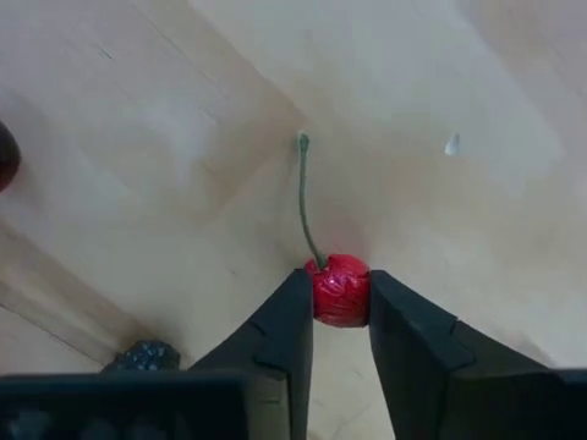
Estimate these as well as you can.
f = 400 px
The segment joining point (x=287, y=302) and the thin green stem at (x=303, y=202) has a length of 4 cm.
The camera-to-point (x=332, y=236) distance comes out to 12 cm.
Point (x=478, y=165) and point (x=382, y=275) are 5 cm apart.
